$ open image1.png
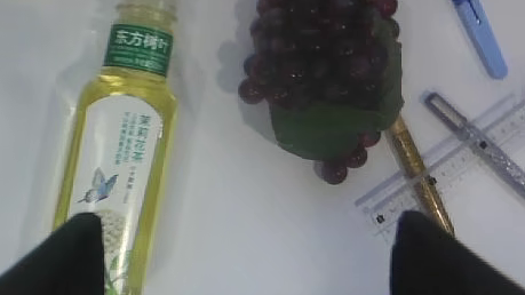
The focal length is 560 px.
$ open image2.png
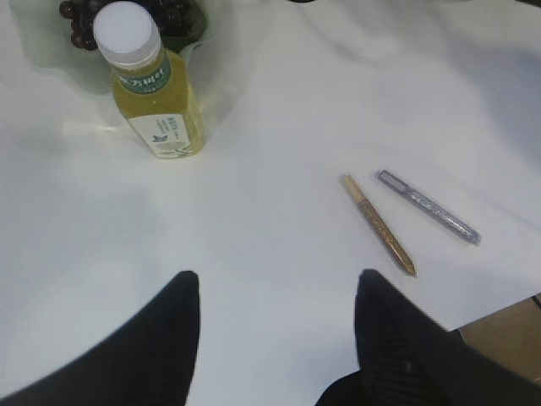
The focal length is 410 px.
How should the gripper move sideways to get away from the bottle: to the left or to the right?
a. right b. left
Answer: a.
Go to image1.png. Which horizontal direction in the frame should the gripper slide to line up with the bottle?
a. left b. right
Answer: a.
